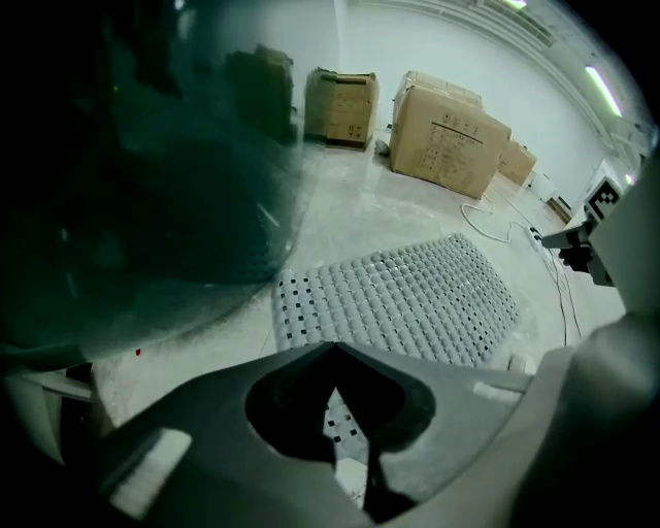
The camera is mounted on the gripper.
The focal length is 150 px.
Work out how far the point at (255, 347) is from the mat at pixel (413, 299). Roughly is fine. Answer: 34 centimetres
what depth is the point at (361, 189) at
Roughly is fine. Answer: 60 centimetres
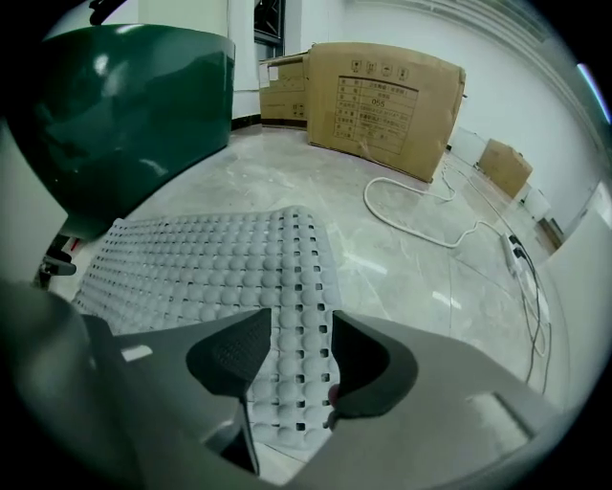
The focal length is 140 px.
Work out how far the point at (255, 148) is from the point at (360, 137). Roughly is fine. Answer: 45 centimetres
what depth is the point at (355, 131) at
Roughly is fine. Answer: 46 centimetres
